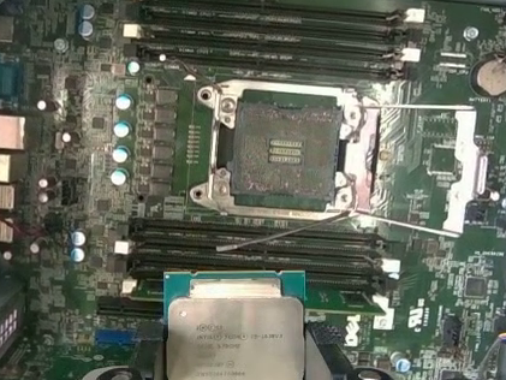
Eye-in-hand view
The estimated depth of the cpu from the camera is 0.146 m.
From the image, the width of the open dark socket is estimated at 0.092 m.
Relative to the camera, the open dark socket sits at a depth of 0.270 m.
